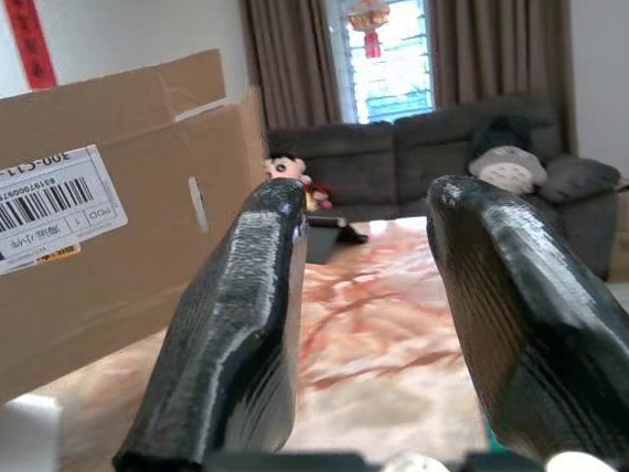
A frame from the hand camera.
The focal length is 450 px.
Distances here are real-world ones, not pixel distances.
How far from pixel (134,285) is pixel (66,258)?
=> 4.1 centimetres.
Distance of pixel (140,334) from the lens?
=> 28.5 centimetres.
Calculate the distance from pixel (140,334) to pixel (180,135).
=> 12.9 centimetres.
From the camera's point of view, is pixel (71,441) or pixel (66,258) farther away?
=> Pixel (71,441).
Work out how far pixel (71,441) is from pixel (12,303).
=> 16.9 centimetres.
